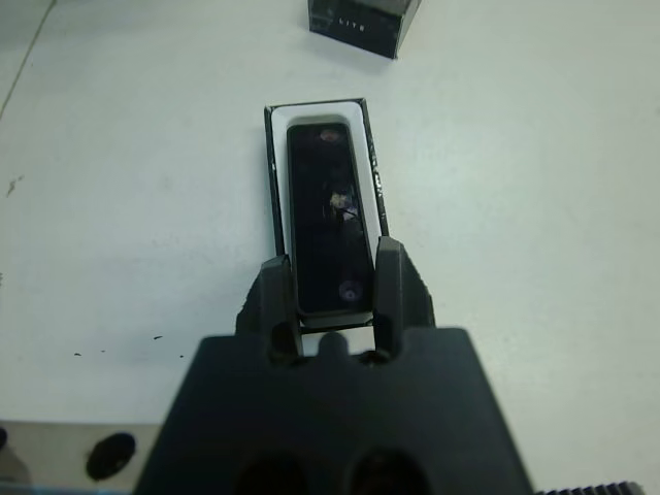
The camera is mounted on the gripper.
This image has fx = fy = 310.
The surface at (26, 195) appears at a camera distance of 5.9 in.
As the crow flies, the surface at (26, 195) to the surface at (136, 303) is 3.3 in.
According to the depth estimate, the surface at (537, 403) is 5.6 in from the camera.
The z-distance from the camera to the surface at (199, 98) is 6.6 in.
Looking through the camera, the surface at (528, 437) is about 5.4 in away.
